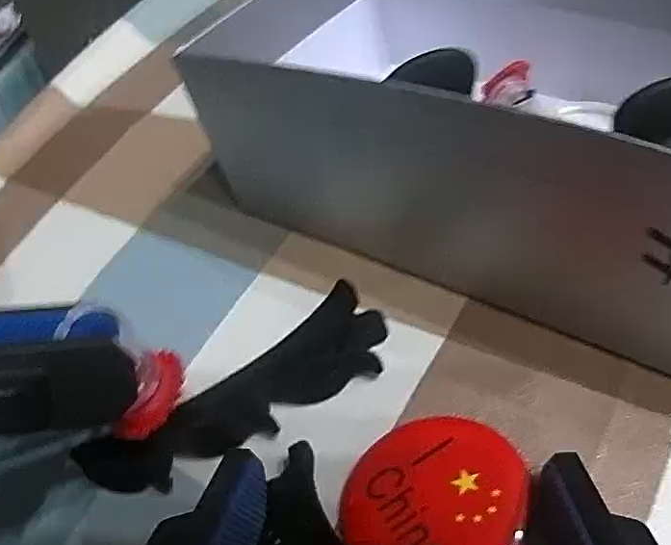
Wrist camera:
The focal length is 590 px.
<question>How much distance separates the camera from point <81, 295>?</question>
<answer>About 19.9 cm.</answer>
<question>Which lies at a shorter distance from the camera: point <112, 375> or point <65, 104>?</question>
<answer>Point <112, 375>.</answer>
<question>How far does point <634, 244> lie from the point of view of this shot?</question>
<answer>About 10.5 cm.</answer>
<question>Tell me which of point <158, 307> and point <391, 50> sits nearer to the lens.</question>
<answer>Point <158, 307>.</answer>
